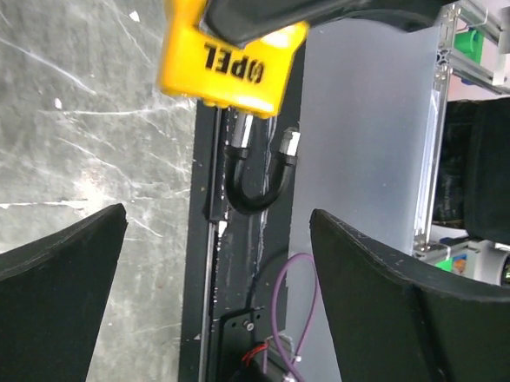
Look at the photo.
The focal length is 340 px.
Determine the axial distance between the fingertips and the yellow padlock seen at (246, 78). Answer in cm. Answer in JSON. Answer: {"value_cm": 1.9}
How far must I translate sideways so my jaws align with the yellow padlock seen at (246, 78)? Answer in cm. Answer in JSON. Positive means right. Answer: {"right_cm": 1.1}
